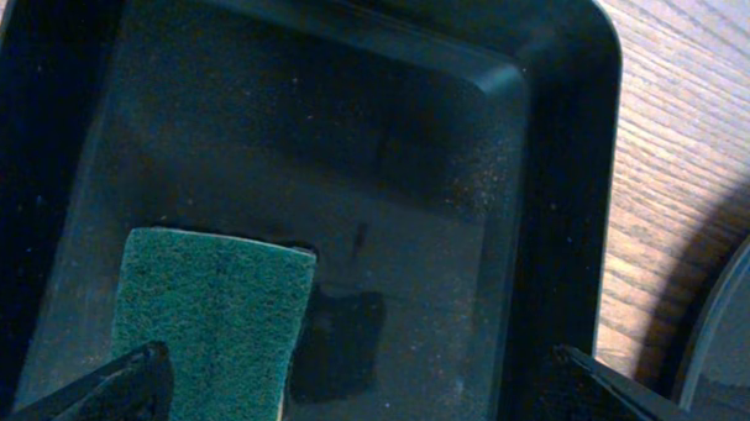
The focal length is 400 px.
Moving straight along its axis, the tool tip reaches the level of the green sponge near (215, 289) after 1.2in.
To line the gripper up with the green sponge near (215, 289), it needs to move 1.7in to the left.
